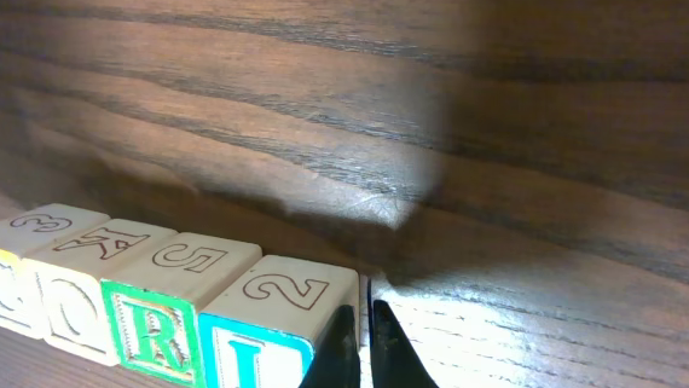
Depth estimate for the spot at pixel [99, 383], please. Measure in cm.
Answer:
It's about 17.4 cm away.
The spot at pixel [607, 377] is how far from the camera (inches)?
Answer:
Close to 3.6 in.
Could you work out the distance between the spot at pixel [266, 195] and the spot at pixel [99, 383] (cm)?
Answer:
My estimate is 13.6 cm.
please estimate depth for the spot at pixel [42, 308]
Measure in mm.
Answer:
111 mm, roughly.
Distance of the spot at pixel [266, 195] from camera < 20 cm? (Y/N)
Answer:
Y
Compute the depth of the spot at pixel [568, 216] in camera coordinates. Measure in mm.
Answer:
The camera is 84 mm from the spot at pixel [568, 216].
